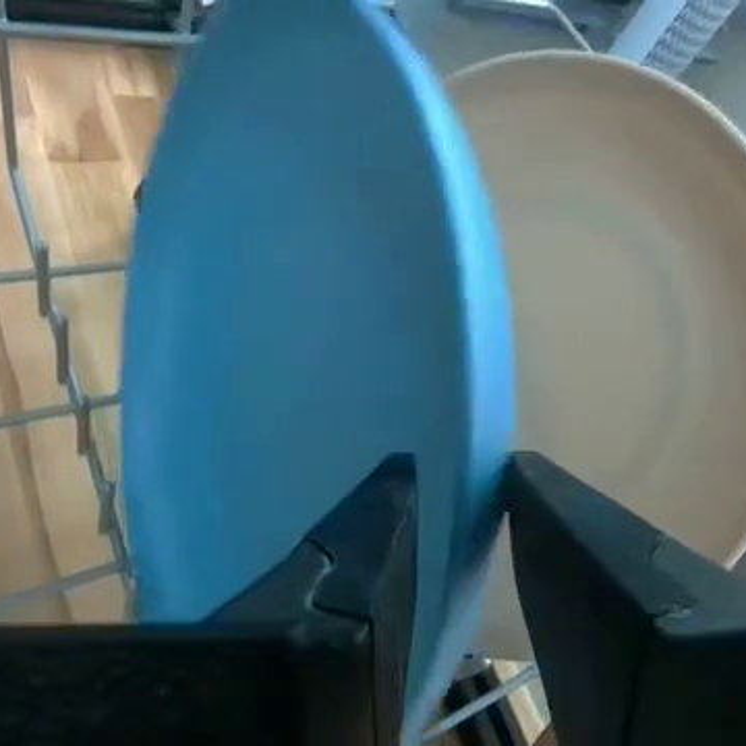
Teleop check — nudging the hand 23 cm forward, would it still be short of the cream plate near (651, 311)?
No.

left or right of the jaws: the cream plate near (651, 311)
Right.

